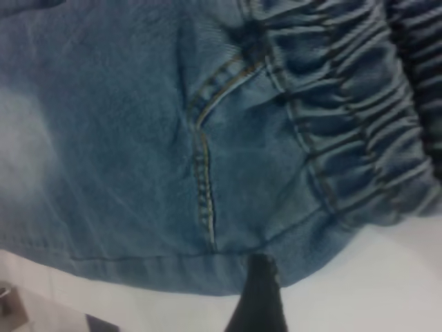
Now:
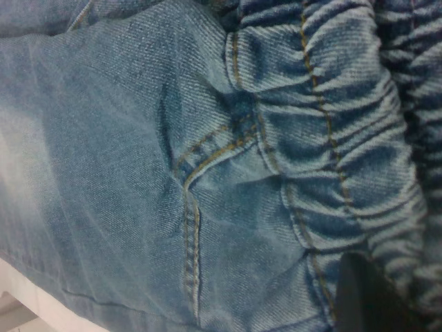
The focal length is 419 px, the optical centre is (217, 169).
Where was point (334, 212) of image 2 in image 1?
[335, 112]
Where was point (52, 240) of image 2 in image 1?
[56, 212]
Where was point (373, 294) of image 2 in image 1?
on the gripper
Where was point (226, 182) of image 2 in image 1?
[238, 108]
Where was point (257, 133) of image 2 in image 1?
[266, 57]
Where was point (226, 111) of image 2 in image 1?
[237, 42]
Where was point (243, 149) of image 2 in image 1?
[254, 73]
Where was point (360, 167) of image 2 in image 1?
[357, 69]
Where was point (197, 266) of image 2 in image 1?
[210, 199]
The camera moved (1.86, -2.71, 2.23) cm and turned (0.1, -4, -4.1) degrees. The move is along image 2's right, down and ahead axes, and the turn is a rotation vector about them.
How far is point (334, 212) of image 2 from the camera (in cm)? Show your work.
Match in image 1: (335, 112)
Lens distortion: small
Without the rotation = (335, 112) rotated by (-0.1, 4, 4.1) degrees = (371, 121)
Parallax in y = 121 − 212 = -91 px
Pixels from centre = 121 − 169 = -48 px
Depth = (focal length × move down − pixels from centre × move ahead) / parallax = (419 × (-2.71) − (-48) × 2.23) / (-91) = (-1135.49 − (-107.04)) / (-91) = -1028.45 / (-91) = 11.3 cm
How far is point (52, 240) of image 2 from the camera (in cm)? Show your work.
Match in image 1: (56, 212)
Lens distortion: small
Without the rotation = (56, 212) rotated by (-0.1, 4, 4.1) degrees = (86, 201)
Parallax in y = 201 − 240 = -39 px
Pixels from centre = 201 − 169 = 32 px
Depth = (focal length × move down − pixels from centre × move ahead) / parallax = (419 × (-2.71) − 32 × 2.23) / (-39) = (-1135.49 − 71.36) / (-39) = -1206.85 / (-39) = 30.9 cm
